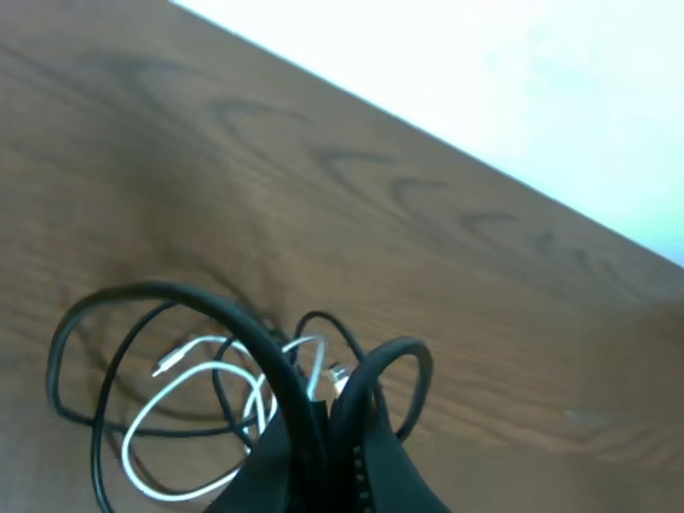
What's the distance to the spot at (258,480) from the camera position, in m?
Close to 0.062 m.

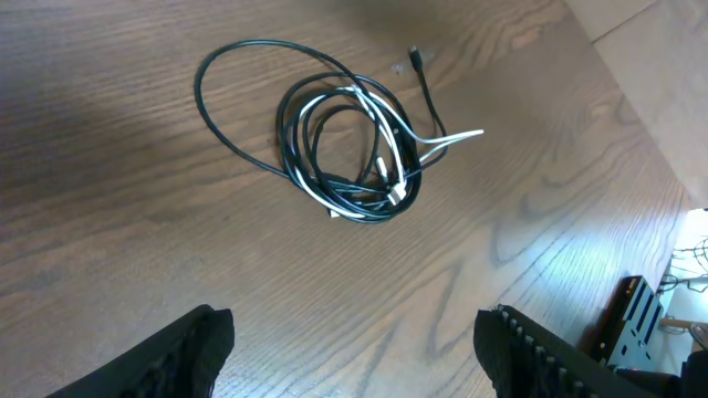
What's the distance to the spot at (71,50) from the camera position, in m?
Close to 0.272 m.

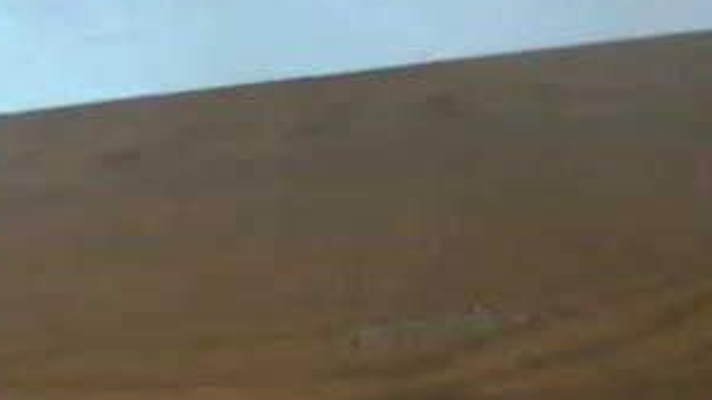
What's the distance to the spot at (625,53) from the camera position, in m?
Close to 0.599 m.

